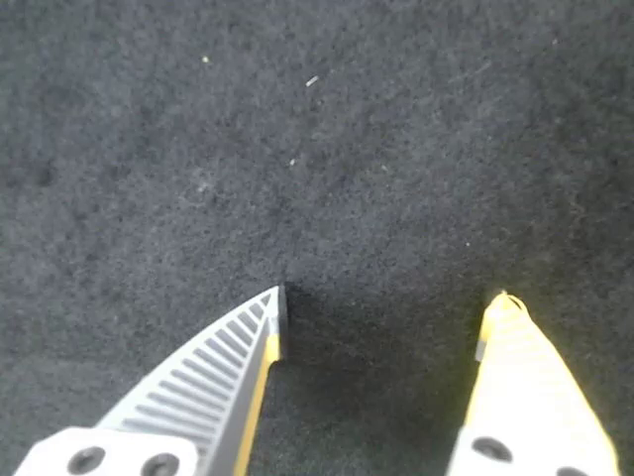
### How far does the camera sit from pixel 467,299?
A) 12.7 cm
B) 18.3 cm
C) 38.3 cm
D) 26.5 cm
A)

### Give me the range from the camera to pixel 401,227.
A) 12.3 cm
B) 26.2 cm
A)

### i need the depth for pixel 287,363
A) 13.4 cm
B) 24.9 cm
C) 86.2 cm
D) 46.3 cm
A)

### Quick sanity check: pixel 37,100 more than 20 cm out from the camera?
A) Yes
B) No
B)

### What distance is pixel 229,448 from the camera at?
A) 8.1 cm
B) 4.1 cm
A)

